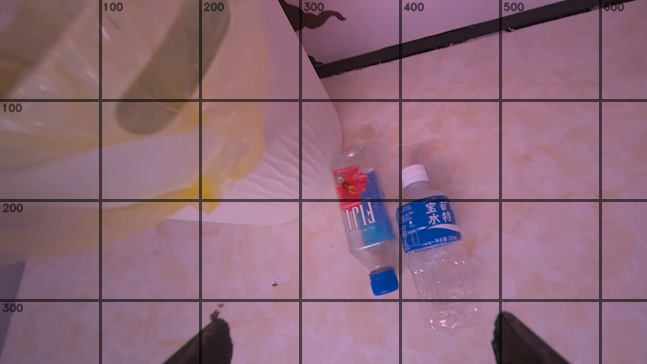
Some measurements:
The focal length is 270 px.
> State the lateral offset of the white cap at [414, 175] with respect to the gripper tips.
6.5 centimeters right.
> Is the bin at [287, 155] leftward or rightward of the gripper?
Left.
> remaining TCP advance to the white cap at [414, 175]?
21.9 centimeters.
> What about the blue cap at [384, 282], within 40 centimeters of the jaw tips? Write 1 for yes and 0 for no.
1
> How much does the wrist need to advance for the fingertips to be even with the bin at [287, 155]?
17.8 centimeters.
